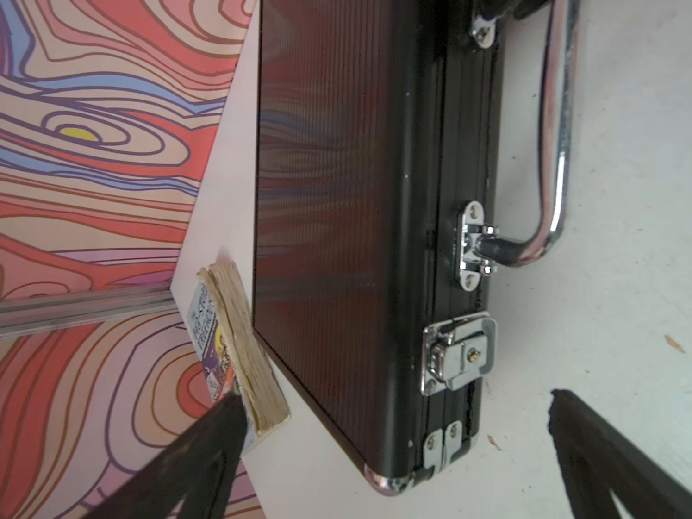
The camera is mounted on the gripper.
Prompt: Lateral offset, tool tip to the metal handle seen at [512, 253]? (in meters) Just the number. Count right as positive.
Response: 0.044

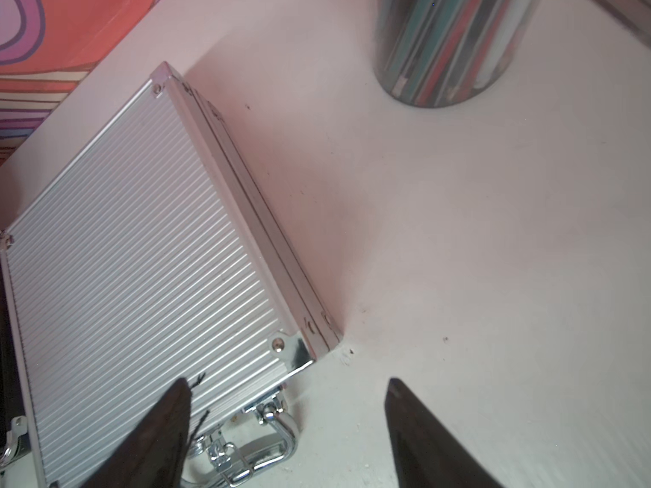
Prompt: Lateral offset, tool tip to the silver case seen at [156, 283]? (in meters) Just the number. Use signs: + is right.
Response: -0.086

